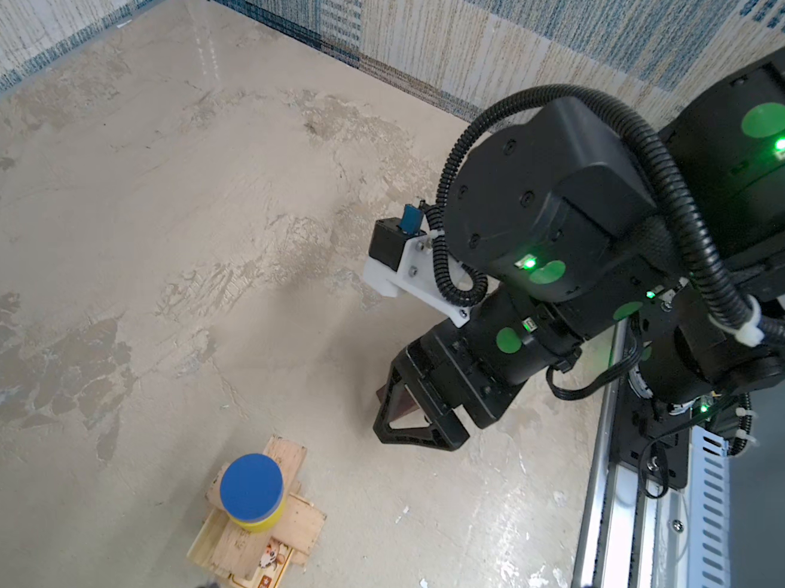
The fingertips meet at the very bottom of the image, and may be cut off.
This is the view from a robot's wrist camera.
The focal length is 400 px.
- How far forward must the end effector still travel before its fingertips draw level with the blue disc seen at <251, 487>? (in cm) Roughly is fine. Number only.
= 9
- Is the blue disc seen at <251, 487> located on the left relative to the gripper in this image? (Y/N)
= Y
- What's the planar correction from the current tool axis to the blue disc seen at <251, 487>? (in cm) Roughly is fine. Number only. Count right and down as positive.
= (-7, 7)
